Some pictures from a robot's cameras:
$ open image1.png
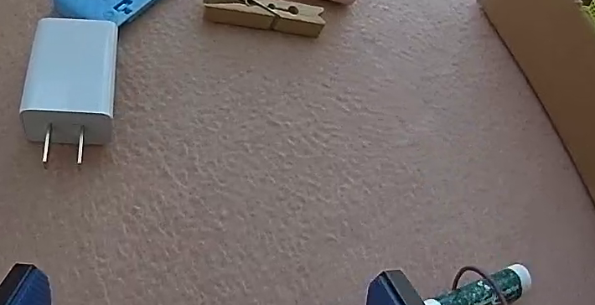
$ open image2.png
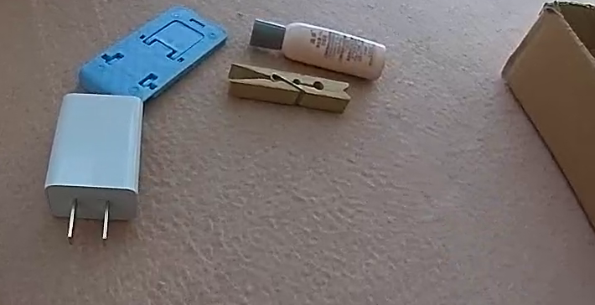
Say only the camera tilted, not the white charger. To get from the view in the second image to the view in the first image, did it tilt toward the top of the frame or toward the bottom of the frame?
toward the bottom of the frame
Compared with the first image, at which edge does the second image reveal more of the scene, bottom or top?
top
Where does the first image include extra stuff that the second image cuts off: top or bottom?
bottom
